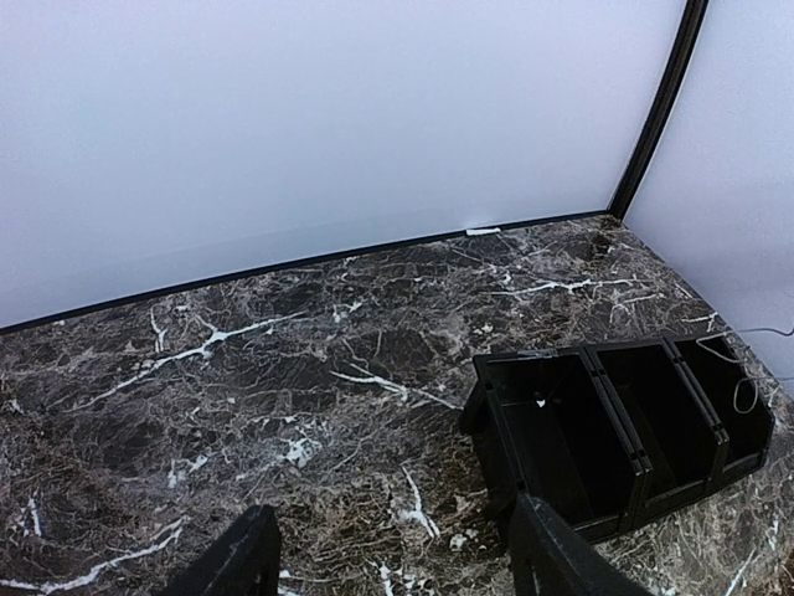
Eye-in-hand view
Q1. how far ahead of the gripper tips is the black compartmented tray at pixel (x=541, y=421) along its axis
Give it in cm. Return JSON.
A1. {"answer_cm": 25.9}

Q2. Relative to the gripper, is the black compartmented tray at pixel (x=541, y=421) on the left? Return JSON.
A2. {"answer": false}

